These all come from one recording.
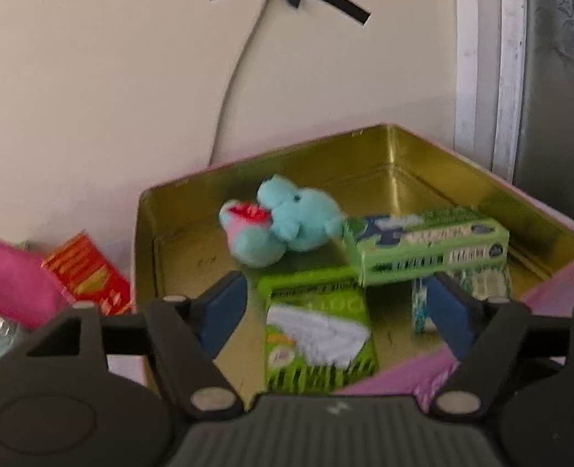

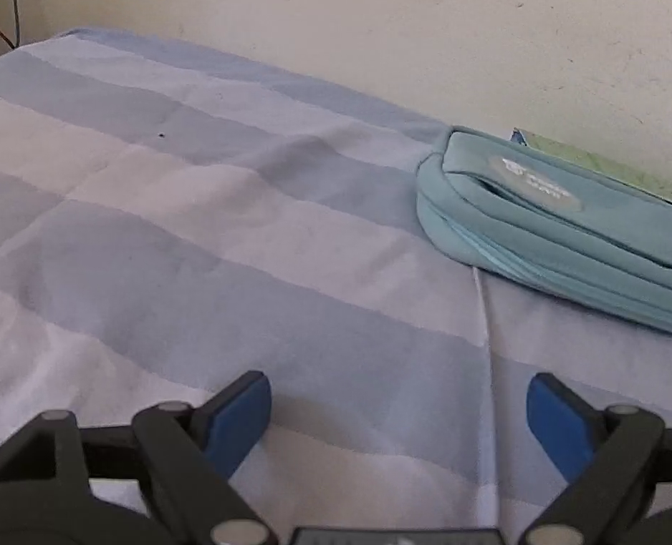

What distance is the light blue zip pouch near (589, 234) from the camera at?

23.6 cm

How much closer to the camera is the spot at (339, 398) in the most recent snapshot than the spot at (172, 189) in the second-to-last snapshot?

25.3 cm

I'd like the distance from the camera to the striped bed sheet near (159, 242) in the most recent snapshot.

21.1 cm

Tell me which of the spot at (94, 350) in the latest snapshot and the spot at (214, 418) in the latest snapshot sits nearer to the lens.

the spot at (214, 418) in the latest snapshot

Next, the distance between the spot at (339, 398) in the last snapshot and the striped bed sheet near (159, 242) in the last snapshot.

10.0 cm

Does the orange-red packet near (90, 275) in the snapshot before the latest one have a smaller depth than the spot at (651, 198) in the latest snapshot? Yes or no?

no

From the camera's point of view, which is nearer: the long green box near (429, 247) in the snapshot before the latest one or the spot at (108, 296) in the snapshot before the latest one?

the long green box near (429, 247) in the snapshot before the latest one

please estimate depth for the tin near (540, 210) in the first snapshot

27.6 cm

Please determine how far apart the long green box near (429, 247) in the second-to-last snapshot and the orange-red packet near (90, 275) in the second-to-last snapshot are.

28.9 cm

